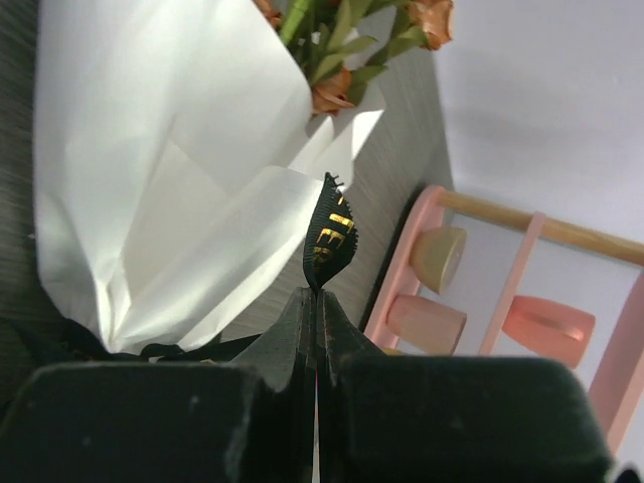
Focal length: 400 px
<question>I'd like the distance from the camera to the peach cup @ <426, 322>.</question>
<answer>~60.8 cm</answer>
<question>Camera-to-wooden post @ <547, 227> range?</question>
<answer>~59.0 cm</answer>
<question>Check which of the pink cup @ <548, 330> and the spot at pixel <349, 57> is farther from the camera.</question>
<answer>The pink cup @ <548, 330></answer>
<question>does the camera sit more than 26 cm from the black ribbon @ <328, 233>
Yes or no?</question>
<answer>No</answer>
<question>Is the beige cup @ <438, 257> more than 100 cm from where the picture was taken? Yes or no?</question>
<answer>No</answer>
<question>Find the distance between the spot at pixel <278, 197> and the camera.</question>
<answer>~17.8 cm</answer>
